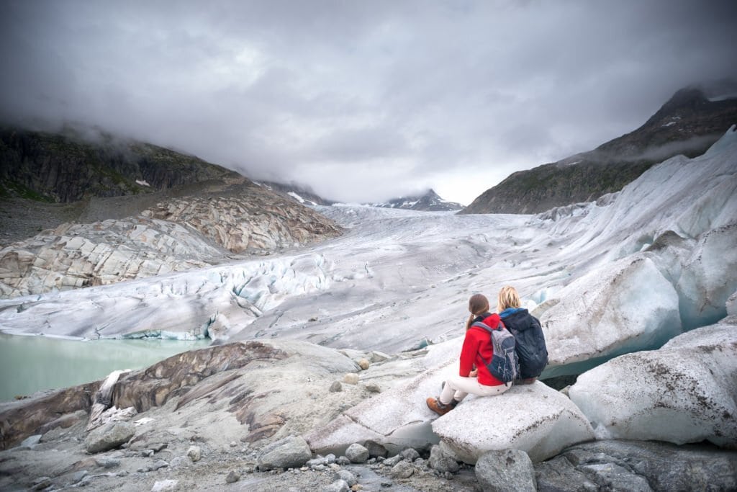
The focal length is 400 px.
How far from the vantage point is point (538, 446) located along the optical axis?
3.63 m

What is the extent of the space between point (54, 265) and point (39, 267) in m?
1.05

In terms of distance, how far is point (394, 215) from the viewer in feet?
249

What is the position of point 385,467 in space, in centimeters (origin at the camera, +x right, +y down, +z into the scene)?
(17, 227, 411)

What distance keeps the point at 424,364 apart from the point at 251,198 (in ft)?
201

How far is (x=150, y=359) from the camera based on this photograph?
1820cm

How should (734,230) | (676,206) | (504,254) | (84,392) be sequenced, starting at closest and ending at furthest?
(734,230)
(84,392)
(676,206)
(504,254)

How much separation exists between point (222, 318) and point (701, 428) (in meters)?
23.0

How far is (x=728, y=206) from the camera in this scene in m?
6.71

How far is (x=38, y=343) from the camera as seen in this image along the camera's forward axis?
70.5 ft

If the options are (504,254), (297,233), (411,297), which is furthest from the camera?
(297,233)

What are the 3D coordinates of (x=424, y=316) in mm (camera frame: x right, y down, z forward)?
(2210, 2759, 15609)

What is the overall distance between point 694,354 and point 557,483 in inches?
77.9

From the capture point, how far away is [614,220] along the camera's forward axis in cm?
1689

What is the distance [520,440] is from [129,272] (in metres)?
38.4

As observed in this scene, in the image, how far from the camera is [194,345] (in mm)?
21641

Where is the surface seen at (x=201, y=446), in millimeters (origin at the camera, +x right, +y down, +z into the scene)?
(-2296, 2756, 5477)

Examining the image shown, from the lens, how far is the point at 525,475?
317 centimetres

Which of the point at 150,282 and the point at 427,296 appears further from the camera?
the point at 150,282

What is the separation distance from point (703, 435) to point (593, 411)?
2.88 feet

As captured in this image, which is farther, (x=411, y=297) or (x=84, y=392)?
(x=411, y=297)

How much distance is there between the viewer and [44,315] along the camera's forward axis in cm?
2522

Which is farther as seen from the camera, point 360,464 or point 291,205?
point 291,205
